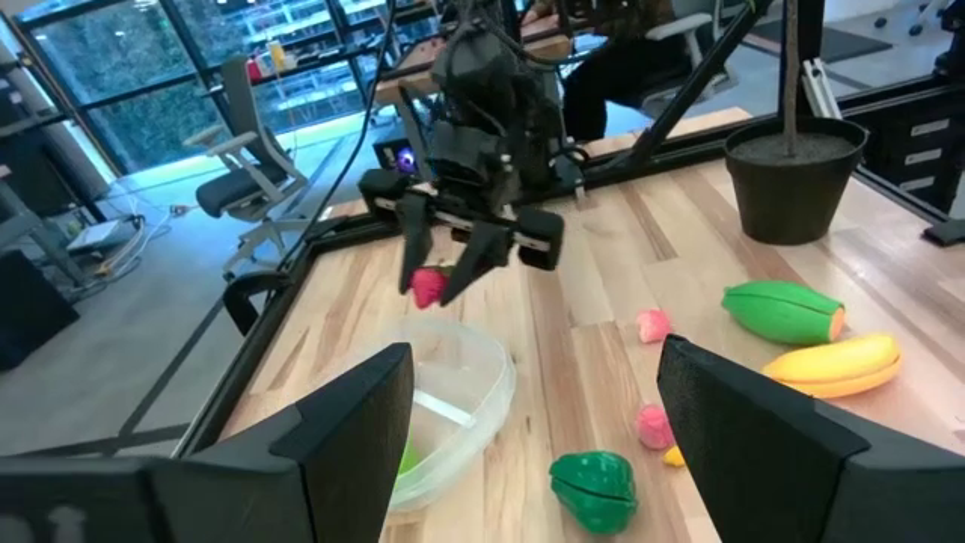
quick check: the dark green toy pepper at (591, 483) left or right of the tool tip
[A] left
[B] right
B

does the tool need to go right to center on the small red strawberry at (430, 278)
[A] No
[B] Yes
A

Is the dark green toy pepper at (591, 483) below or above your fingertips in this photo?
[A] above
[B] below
B

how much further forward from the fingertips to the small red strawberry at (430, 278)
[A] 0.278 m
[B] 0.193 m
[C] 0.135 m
A

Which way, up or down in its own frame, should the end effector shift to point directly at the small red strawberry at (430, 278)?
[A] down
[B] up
A

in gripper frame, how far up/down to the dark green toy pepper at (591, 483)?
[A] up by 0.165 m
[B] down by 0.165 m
B

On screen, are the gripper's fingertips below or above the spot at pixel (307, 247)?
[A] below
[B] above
A

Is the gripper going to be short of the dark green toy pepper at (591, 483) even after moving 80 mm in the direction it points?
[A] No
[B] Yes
B

